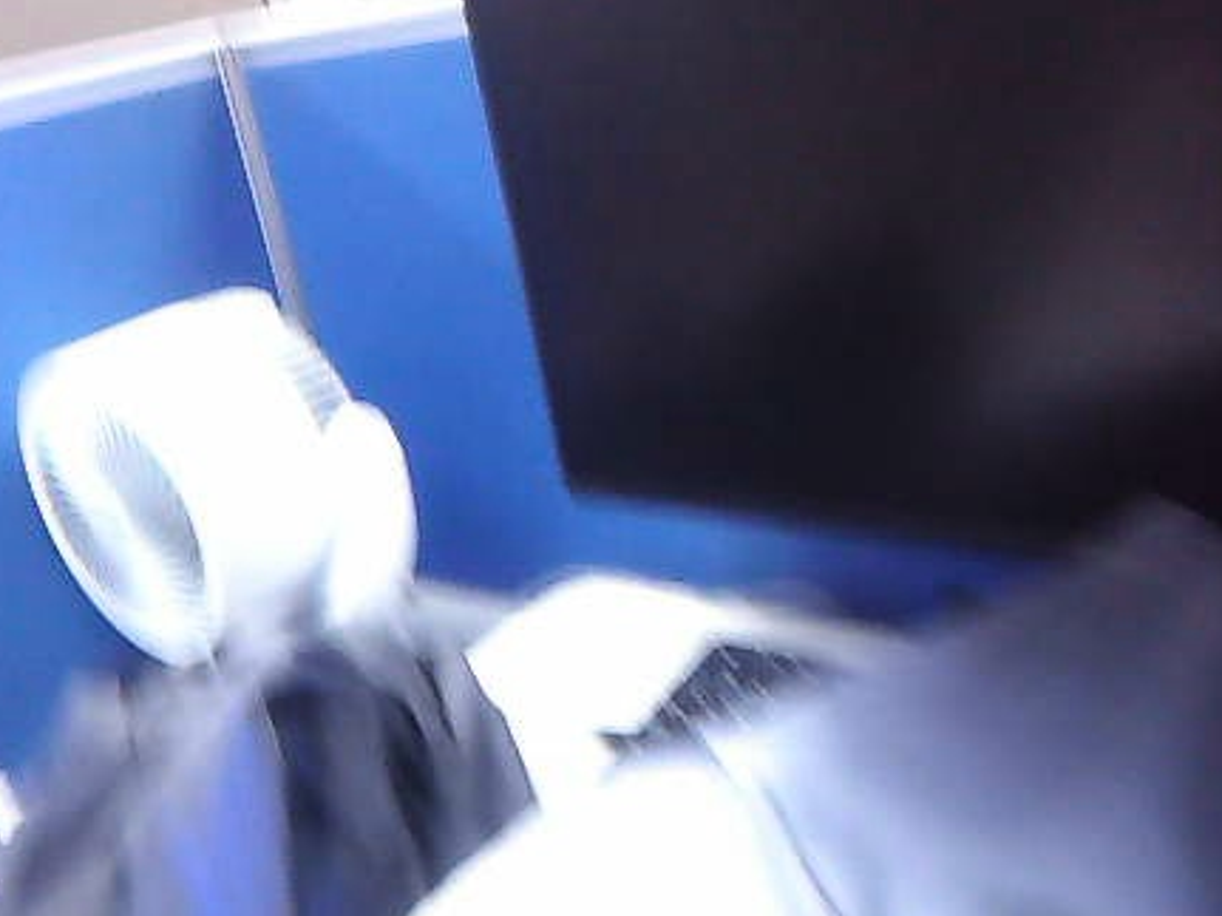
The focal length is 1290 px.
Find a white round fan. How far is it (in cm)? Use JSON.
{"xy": [219, 492], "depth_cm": 75.0}
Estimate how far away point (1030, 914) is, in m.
0.379
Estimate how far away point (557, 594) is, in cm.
94.6
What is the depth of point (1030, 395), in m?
0.552
